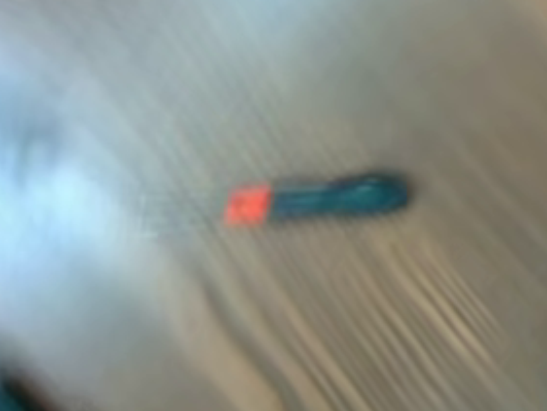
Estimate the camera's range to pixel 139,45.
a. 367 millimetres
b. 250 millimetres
a

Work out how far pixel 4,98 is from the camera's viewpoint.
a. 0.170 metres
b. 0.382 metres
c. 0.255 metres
b

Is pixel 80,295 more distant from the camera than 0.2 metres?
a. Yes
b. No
a

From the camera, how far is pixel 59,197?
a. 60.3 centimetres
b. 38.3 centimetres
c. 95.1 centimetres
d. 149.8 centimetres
b

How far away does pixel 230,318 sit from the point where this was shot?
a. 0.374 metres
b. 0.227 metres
a

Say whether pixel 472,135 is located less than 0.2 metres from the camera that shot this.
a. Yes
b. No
b

